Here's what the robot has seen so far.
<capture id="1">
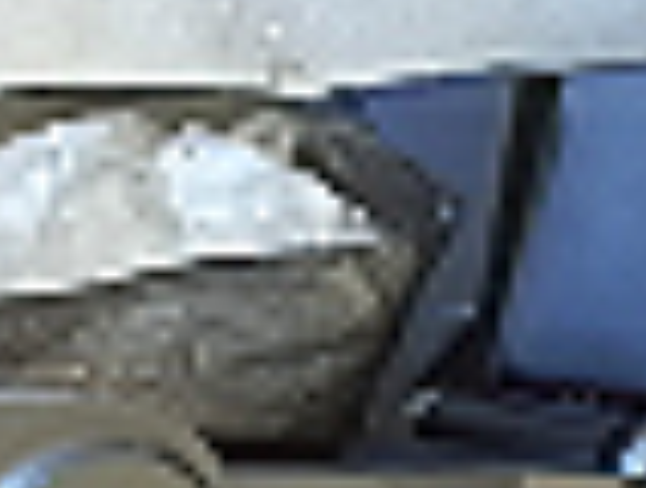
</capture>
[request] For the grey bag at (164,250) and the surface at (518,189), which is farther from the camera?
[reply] The surface at (518,189)
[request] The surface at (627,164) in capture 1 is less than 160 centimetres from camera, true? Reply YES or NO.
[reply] YES
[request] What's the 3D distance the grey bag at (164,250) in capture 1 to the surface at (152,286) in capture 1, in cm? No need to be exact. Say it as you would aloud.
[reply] Two centimetres
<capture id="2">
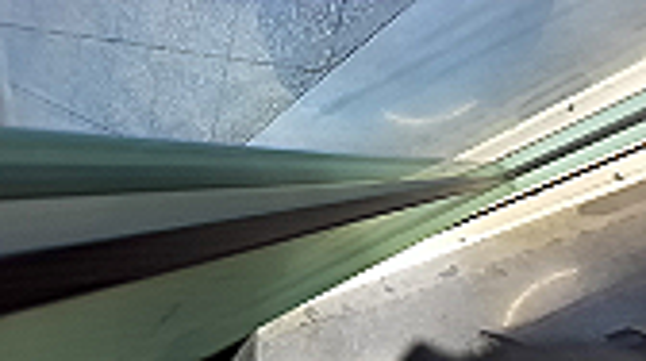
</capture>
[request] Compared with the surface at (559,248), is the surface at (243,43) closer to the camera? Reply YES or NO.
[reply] NO
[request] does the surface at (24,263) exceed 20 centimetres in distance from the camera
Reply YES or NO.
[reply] NO
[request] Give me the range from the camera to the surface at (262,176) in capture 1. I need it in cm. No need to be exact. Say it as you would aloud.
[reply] Fifty-eight centimetres
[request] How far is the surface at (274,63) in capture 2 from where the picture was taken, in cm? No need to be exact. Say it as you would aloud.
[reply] One hundred five centimetres
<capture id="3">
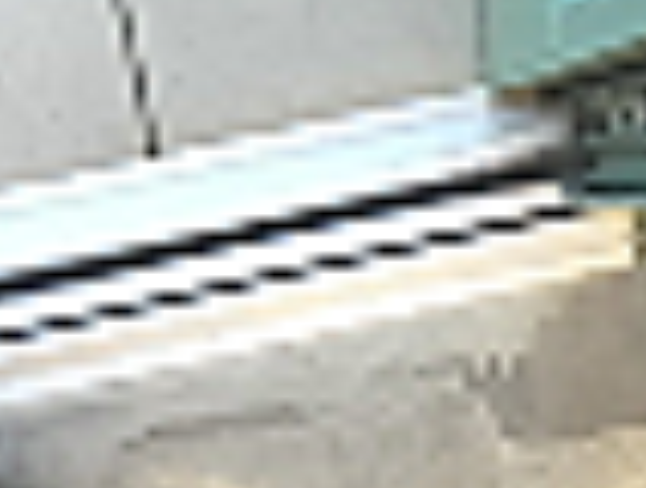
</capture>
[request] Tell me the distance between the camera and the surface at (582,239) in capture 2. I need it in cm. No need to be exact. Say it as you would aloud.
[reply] Eighty-two centimetres
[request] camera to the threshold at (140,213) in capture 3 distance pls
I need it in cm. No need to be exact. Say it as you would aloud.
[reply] One hundred six centimetres
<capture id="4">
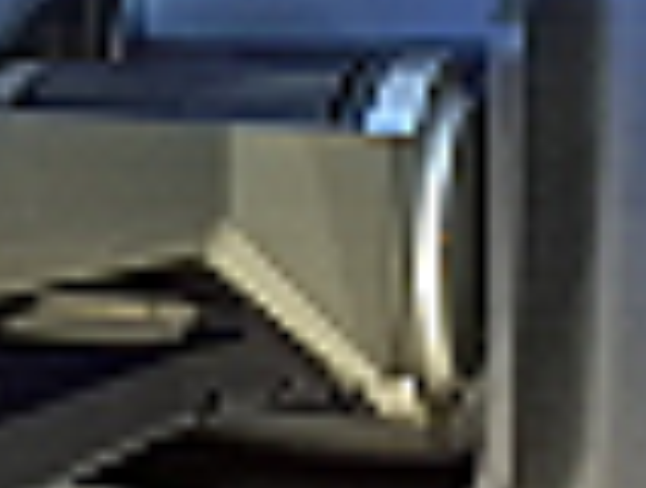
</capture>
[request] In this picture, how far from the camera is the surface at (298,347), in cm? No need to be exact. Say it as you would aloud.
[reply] Thirty centimetres
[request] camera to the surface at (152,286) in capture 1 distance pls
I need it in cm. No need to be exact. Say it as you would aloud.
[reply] Fifty-two centimetres
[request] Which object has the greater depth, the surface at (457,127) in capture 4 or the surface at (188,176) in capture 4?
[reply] The surface at (457,127) in capture 4
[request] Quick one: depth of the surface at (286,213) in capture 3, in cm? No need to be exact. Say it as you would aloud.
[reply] One hundred six centimetres
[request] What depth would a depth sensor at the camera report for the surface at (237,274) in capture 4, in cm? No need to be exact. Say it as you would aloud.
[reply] Twenty-six centimetres
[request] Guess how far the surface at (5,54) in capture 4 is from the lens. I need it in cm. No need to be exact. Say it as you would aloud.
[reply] Forty-six centimetres
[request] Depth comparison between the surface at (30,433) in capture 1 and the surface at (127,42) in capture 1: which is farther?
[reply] The surface at (127,42) in capture 1
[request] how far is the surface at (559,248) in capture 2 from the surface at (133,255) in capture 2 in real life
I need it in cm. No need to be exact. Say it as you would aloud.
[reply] Ninety-eight centimetres
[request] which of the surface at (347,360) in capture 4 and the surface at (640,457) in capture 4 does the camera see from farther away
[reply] The surface at (640,457) in capture 4
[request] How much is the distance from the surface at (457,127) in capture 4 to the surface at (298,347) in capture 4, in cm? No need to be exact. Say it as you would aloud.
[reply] Eleven centimetres
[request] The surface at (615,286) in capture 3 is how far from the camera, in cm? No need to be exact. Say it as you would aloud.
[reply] One hundred seven centimetres
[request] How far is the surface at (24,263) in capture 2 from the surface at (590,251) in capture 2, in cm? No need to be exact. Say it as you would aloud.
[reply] One hundred two centimetres
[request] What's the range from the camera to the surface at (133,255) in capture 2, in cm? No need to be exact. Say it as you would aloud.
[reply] Fourteen centimetres
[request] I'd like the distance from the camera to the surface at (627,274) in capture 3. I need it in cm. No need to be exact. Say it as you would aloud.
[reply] One hundred seven centimetres
